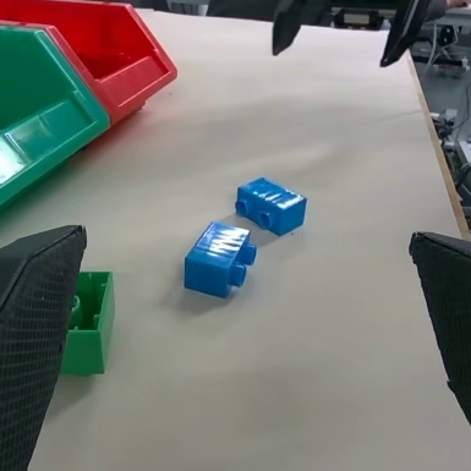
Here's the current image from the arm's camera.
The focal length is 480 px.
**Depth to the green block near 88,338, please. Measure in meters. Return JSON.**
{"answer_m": 0.152}

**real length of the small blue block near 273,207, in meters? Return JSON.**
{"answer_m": 0.038}

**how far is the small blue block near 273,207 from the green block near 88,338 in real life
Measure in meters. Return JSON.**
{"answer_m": 0.122}

